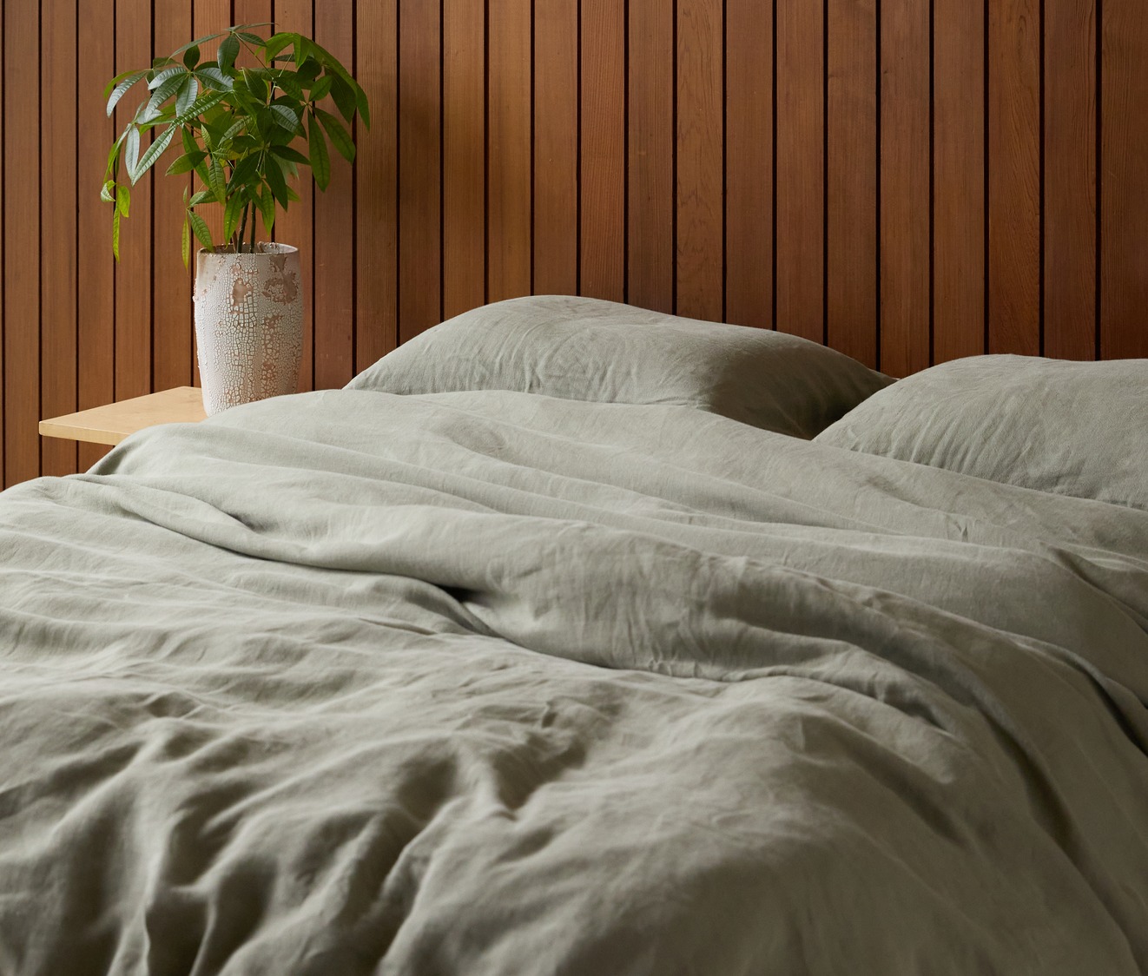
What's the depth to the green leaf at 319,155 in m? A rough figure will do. Around 2.8 m
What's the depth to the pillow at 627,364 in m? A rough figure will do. Around 2.3 m
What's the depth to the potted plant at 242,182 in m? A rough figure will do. Around 2.7 m
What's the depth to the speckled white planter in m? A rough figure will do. Around 2.8 m
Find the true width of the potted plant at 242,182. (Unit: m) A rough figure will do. Around 0.3 m
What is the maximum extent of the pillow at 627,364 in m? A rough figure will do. Around 0.6 m
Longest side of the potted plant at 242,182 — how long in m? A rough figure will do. Around 0.5 m
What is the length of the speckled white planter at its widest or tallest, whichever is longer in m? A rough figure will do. Around 0.2 m
